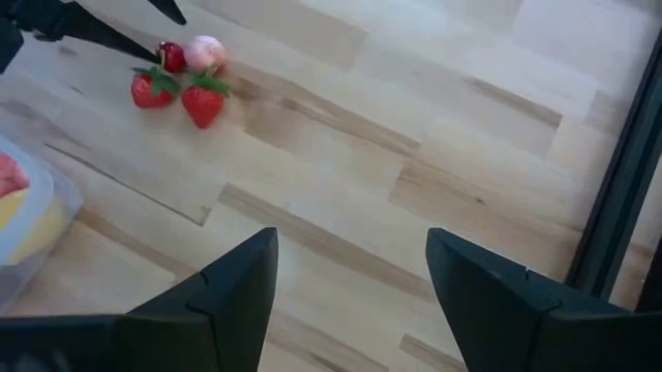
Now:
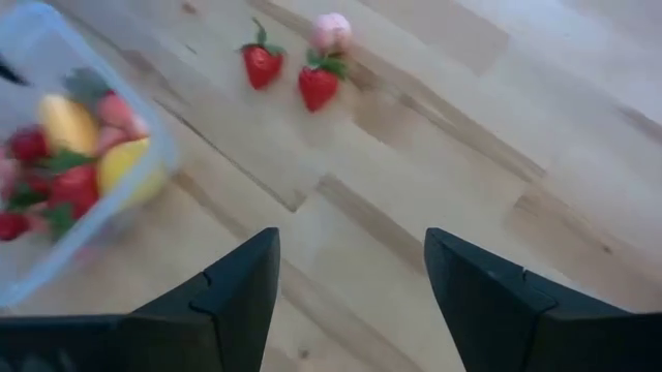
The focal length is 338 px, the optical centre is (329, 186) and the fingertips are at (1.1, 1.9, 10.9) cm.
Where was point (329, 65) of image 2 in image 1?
[209, 84]
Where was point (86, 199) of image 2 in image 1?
out of view
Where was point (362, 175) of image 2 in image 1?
[260, 179]
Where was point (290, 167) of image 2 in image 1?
[191, 185]
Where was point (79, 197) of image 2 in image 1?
out of view
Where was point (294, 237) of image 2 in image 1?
[205, 249]
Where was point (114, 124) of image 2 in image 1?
[1, 177]
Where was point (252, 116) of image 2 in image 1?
[149, 143]
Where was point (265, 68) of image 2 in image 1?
[149, 96]
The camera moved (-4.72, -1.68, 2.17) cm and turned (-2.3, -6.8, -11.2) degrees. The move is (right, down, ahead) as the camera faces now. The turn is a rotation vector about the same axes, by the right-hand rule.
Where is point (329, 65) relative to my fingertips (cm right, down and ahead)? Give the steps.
In image 1: (209, 84)
Lens distortion: small
Corrected for the turn = (209, 84) rotated by (2.3, 6.8, 11.2) degrees = (274, 55)
Disparity in x = 274 − 329 = -55 px
Pixels from centre = 274 − 329 = -55 px
Depth = (focal length × move right − pixels from centre × move ahead) ÷ disparity = (338 × (-4.72) − (-55) × 2.17) ÷ (-55) = (-1595.36 − (-119.35)) ÷ (-55) = -1476.01 ÷ (-55) = 26.8 cm
Right of the camera = (x − centre x) × depth ÷ focal length = (329 − 329) × 26.8 ÷ 338 = 0.0 cm
Down from the camera = (y − centre y) × depth ÷ focal length = (65 − 186) × 26.8 ÷ 338 = -9.6 cm
Offset = (right, down, depth) − fingertips = (0.0, -9.6, 26.8) − (1.1, 1.9, 10.9) = (-1.1, -11.5, 15.9) cm
Would closing now pinch that exact spot? no
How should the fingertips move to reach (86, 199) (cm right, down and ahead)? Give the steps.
In image 1: out of view, so can't triangulate
Depth by eye ≈ 25.0 cm
Right of the camera ≈ -18.2 cm
Down from the camera ≈ 1.0 cm
Offset = (right, down, depth) − fingertips = (-18.2, 1.0, 25.0) − (1.1, 1.9, 10.9) = (-19.3, -0.9, 14.1) cm
Would closing now pinch that exact spot? no
